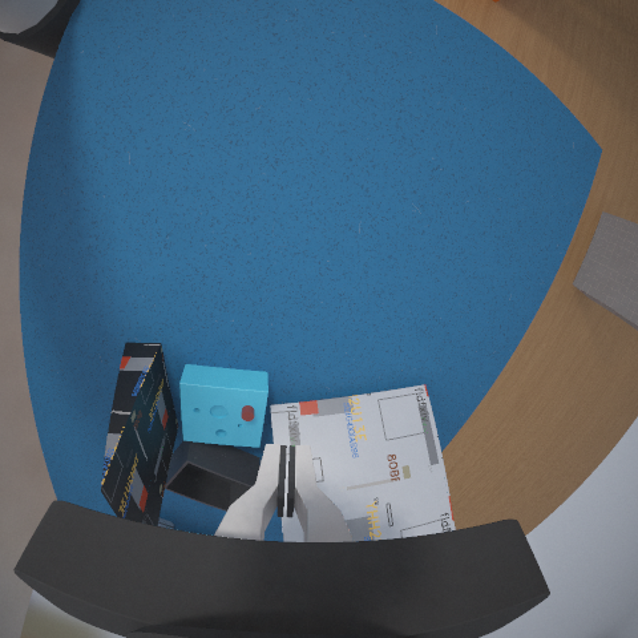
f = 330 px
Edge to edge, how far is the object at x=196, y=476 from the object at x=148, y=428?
1.4 cm
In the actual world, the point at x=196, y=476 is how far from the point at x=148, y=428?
15.9 cm
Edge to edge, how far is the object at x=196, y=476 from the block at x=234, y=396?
1.1 cm
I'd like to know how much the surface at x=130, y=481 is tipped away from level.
90°
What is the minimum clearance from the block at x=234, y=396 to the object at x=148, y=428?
1.1 cm
